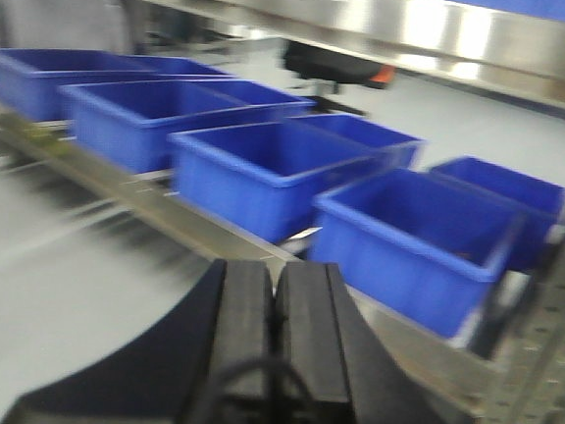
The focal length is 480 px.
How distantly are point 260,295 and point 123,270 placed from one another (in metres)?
1.53

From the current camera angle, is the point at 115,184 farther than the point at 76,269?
No

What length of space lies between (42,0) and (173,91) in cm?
70.3

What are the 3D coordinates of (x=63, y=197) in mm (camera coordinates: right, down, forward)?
(-842, -55, 1852)

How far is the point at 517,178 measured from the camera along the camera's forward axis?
147.5 centimetres

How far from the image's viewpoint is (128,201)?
1.33m

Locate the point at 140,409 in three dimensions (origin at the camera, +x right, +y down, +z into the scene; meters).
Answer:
(-0.018, 0.025, 0.063)

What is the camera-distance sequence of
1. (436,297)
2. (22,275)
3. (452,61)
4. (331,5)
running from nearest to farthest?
(452,61) → (331,5) → (436,297) → (22,275)

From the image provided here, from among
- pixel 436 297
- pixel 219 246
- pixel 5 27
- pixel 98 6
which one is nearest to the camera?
pixel 436 297

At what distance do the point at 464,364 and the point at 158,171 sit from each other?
0.89m

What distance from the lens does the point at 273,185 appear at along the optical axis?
106.7 cm

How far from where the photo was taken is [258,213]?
111.3 cm

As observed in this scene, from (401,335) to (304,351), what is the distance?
92.5cm

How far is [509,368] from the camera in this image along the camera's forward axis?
3.169 feet

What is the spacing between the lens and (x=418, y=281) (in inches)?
36.91

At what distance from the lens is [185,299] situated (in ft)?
0.33

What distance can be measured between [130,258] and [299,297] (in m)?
1.58

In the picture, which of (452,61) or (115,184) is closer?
(452,61)

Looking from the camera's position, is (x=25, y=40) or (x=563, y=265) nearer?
(x=563, y=265)

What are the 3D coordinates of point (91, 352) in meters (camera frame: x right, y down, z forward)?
(-0.488, 0.360, 1.256)

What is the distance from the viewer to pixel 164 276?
155.2 centimetres

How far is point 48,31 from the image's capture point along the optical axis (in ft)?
6.36

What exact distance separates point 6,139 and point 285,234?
1478mm
